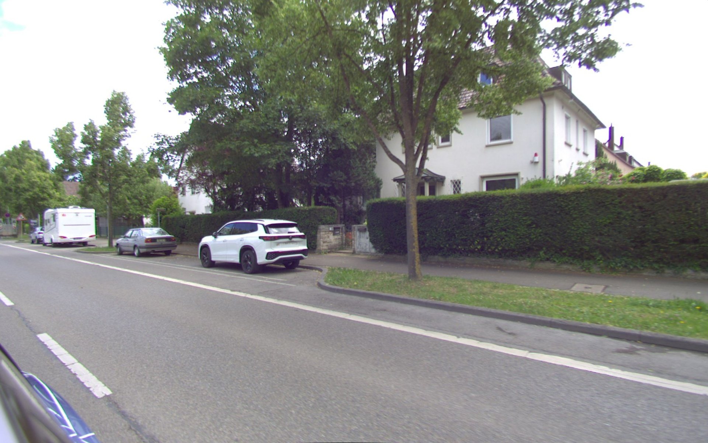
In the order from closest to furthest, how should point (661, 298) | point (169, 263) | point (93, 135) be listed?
point (661, 298) < point (169, 263) < point (93, 135)

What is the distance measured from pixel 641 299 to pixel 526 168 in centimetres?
1126

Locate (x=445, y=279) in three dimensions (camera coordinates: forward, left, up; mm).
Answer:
(8800, -2318, -1370)

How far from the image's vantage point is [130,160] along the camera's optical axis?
22.9m

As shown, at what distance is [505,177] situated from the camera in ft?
56.7

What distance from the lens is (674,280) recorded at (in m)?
7.79

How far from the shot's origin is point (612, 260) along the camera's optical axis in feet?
28.7

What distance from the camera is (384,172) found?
71.9ft

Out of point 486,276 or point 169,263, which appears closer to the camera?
point 486,276

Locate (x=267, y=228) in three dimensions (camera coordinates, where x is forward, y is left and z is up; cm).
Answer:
(1099, 241, -24)

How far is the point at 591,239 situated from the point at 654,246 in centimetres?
117

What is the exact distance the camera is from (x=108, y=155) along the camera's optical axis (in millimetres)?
20016

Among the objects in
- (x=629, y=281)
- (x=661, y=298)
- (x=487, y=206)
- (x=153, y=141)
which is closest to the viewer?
(x=661, y=298)

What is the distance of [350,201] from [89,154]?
14.7m

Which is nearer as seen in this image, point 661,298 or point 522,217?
point 661,298

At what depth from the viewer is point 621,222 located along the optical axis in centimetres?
830

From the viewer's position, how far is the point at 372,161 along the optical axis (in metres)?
19.1

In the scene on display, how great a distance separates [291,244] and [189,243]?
15.8m

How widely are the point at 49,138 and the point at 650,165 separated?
3510 centimetres

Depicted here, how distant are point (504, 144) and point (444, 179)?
334 cm

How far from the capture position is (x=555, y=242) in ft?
30.6

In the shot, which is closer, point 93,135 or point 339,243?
point 339,243

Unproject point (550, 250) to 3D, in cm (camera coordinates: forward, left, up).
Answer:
(961, -528, -77)
